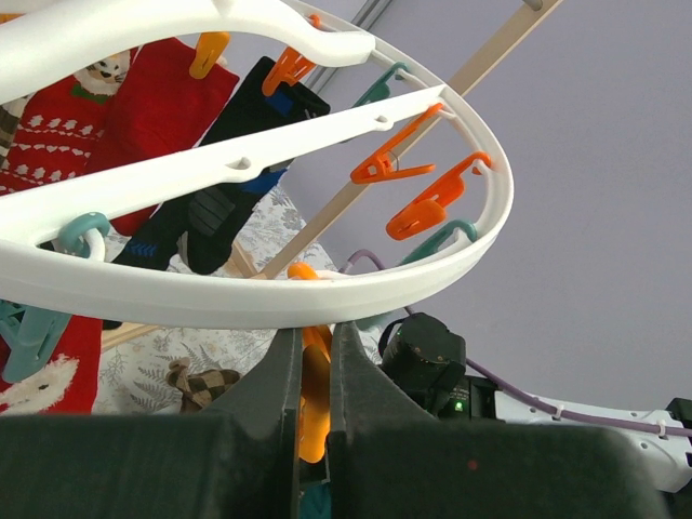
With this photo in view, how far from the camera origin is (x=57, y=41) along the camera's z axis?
153 millimetres

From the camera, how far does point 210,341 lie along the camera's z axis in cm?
66.7

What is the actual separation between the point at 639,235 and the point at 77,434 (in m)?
0.82

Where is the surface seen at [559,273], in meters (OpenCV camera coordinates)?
(0.355, 0.023, 0.787)

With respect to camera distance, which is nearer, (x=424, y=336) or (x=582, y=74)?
(x=424, y=336)

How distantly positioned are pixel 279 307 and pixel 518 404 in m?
0.41

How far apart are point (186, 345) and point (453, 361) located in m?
0.39

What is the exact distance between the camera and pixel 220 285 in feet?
0.37

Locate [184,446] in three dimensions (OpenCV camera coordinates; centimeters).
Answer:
(-1.1, 1.3, 3.2)

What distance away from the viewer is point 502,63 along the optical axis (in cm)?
76.5

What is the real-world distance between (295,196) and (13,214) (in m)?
0.91

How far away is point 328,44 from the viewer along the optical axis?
27.2 cm

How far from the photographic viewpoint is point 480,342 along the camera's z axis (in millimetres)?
892

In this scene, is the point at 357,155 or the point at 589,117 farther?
the point at 357,155

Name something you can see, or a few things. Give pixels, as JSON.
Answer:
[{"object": "orange clip", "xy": [314, 389]}]

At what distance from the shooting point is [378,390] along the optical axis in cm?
8.7

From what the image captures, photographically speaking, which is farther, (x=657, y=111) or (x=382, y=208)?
(x=382, y=208)

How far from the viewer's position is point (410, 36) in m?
0.84
